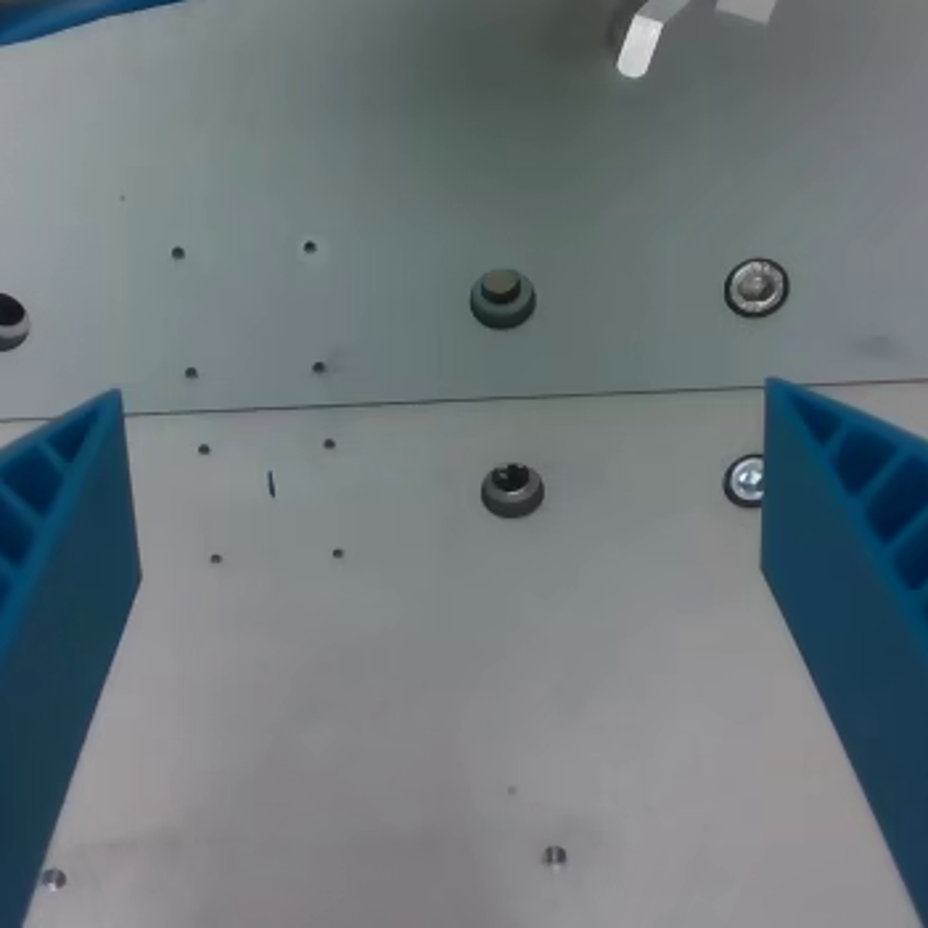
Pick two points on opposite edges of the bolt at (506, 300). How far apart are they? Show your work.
Real size ≈ 1.9 cm
Opposite edges: (469, 300), (535, 300)
Size in pixels = 535 − 469 = 66 px
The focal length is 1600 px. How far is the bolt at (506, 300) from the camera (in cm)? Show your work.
Depth = focal length × real size ÷ size in pixels = 1600 × 1.9 ÷ 66 = 46.1 cm
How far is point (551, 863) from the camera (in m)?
0.54
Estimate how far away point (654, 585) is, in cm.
49.7
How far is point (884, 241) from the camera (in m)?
0.45
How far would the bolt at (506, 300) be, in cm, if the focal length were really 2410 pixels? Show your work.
Depth = focal length × real size ÷ size in pixels = 2410 × 1.9 ÷ 66 = 69.4 cm
